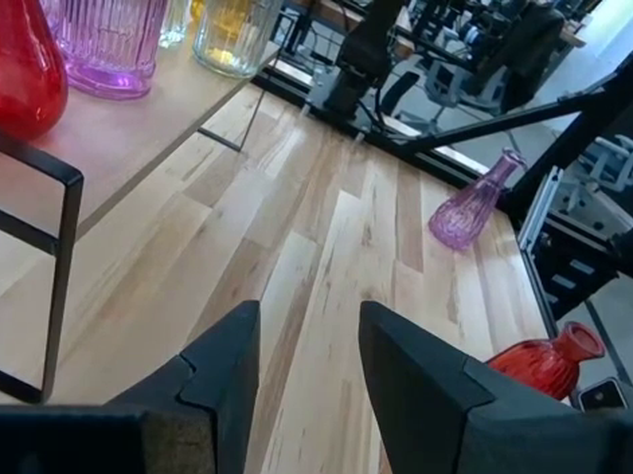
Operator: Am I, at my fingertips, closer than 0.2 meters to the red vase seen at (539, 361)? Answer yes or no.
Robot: No.
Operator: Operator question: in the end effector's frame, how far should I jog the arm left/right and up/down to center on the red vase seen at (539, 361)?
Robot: Right: 0.228 meters / down: 0.177 meters.
